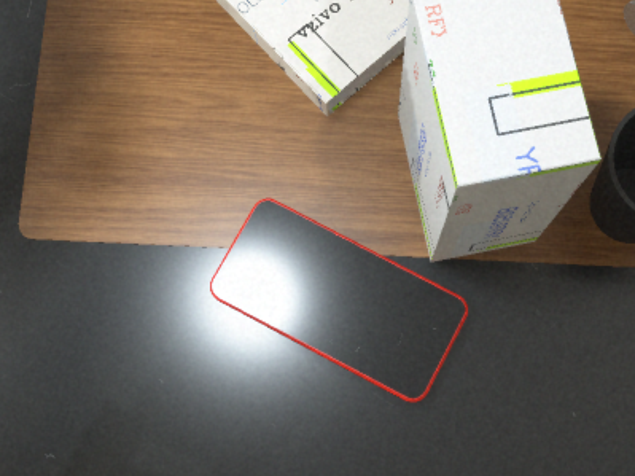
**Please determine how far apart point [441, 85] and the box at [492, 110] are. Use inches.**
1.1 inches.

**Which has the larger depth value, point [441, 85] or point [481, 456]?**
Point [481, 456].

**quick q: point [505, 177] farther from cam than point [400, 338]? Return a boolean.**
False

